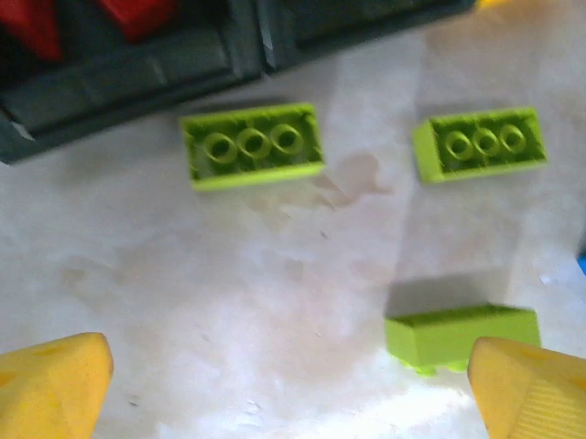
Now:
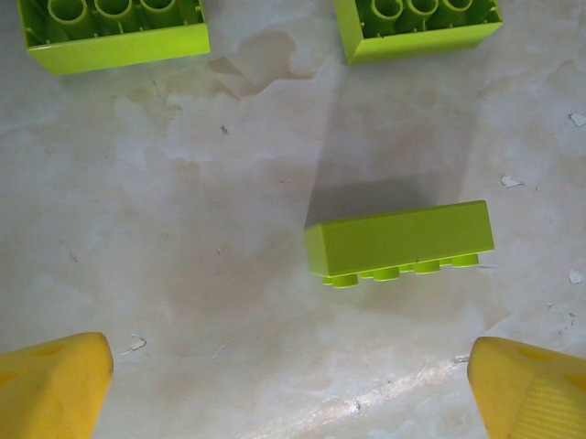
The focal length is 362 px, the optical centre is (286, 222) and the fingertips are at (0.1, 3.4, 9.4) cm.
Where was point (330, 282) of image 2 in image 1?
[417, 370]
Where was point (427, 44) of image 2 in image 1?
[487, 174]
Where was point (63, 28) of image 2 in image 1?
[214, 164]
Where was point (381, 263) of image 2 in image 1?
[454, 359]
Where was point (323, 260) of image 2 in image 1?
[411, 354]
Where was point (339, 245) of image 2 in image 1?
[425, 345]
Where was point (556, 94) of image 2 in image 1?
[584, 206]
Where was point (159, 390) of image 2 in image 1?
out of view
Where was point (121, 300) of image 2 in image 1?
[241, 373]
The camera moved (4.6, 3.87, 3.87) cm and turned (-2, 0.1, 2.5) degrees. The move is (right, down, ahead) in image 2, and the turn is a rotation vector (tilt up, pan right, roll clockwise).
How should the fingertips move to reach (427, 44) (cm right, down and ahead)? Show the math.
Match in image 1: (487, 174)
Lens distortion: small
Corrected for the turn = (487, 174) rotated by (2, -0.1, -2.5) degrees = (485, 152)
Parallax in y = 152 − 44 = 108 px
Pixels from centre = 152 − 222 = -70 px
Depth = (focal length × move down − pixels from centre × move ahead) ÷ parallax = (362 × 3.87 − (-70) × 3.87) ÷ 108 = (1400.94 − (-270.9)) ÷ 108 = 1671.84 ÷ 108 = 15.5 cm
Right of the camera = (x − centre x) × depth ÷ focal length = (427 − 286) × 15.5 ÷ 362 = 6.0 cm
Down from the camera = (y − centre y) × depth ÷ focal length = (44 − 222) × 15.5 ÷ 362 = -7.6 cm
From the fingertips = (right, down, depth) − fingertips = (6.0, -7.6, 15.5) − (0.1, 3.4, 9.4) = (5.9, -11.0, 6.1) cm
Between the fingers? no
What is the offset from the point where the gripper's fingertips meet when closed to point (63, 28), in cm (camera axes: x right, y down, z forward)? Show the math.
Match in image 1: (214, 164)
Lens distortion: small
Corrected for the turn = (214, 164) rotated by (2, -0.1, -2.5) degrees = (210, 154)
Parallax in x = 210 − 63 = 147 px
Pixels from centre = 210 − 286 = -76 px
Depth = (focal length × move right − pixels from centre × move ahead) ÷ parallax = (362 × 4.6 − (-76) × 3.87) ÷ 147 = (1665.2 − (-294.12)) ÷ 147 = 1959.32 ÷ 147 = 13.3 cm
Right of the camera = (x − centre x) × depth ÷ focal length = (63 − 286) × 13.3 ÷ 362 = -8.2 cm
Down from the camera = (y − centre y) × depth ÷ focal length = (28 − 222) × 13.3 ÷ 362 = -7.1 cm
From the fingertips = (right, down, depth) − fingertips = (-8.2, -7.1, 13.3) − (0.1, 3.4, 9.4) = (-8.3, -10.5, 3.9) cm
Between the fingers? no
